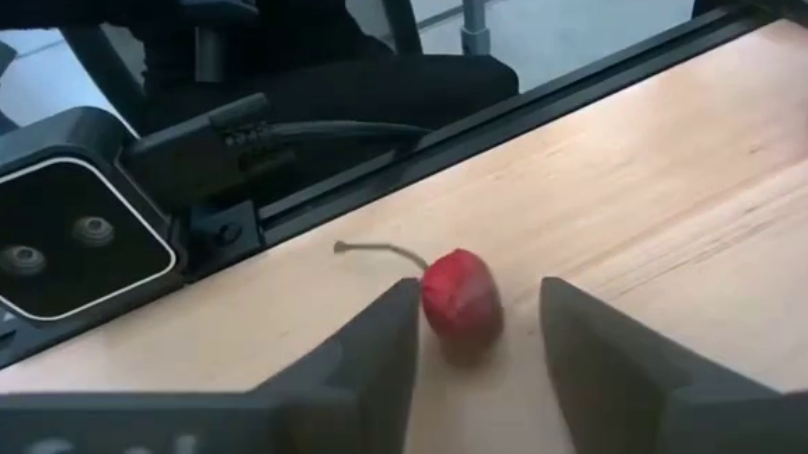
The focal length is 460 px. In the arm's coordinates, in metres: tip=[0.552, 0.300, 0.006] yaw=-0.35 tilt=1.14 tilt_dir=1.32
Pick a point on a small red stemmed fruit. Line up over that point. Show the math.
Small red stemmed fruit: at (460, 296)
Where the gripper would land: (487, 291)
Error right in the image ≈ -0.006 m
Error up in the image ≈ -0.004 m
Image right, in the arm's axes = (cos(yaw), sin(yaw)) = (cos(-0.35), sin(-0.35)) = (0.939, -0.343)
Image up, in the arm's axes = (-sin(yaw), cos(yaw)) = (0.343, 0.939)
Move = error right × image right + error up × image up = -0.006 × (0.939, -0.343) + (-0.004) × (0.343, 0.939) = (-0.007, -0.002) m
Target = tip + move = (0.552, 0.300) + (-0.007, -0.002) = (0.545, 0.298) m
Distance to move = √((-0.007)² + (-0.002)²) = 0.007 m
Lined up before the move (within 0.02 m)? 0.007 < 0.02, so yes
